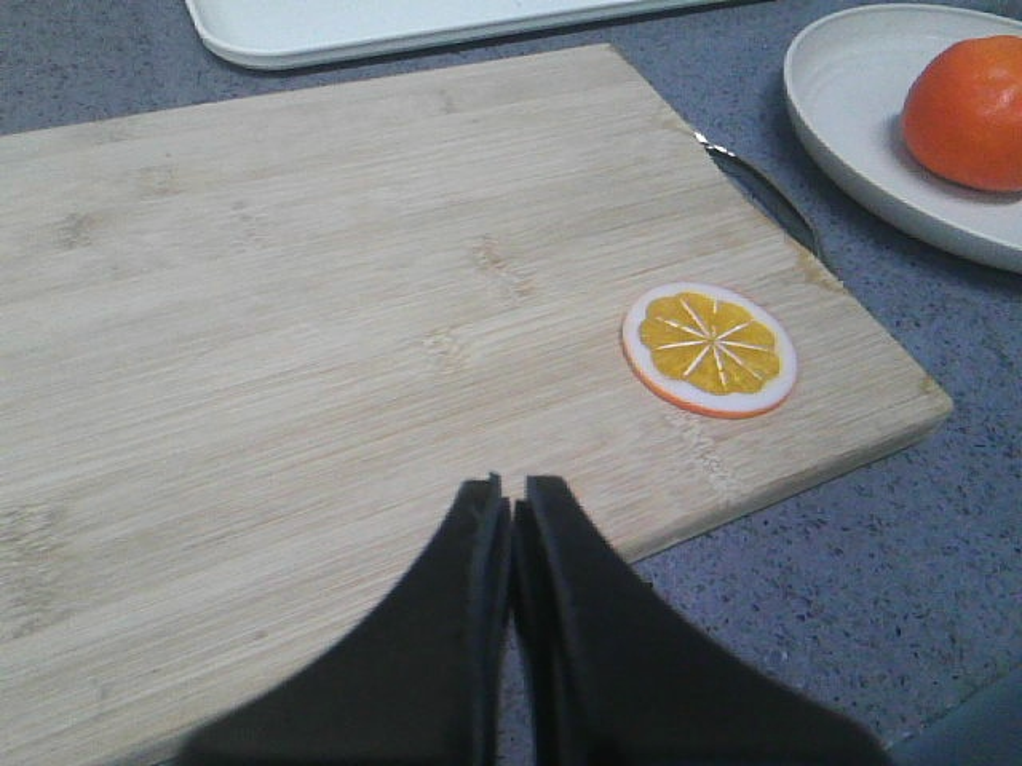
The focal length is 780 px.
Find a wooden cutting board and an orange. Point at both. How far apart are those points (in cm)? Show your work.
Wooden cutting board: pixel (296, 311), depth: about 26.1 cm
Orange: pixel (963, 104), depth: about 34.0 cm
Difference in the image plane: about 28.2 cm
Depth difference = 34.0 - 26.1 = 7.9 cm
Total distance = sqrt(difference in the image plane^2 + depth difference^2) = sqrt(28.2^2 + 7.9^2) = 29.3 cm
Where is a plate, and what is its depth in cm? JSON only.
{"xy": [853, 64], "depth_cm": 42.0}
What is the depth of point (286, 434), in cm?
23.0
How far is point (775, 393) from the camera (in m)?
0.252
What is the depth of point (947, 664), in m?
0.221
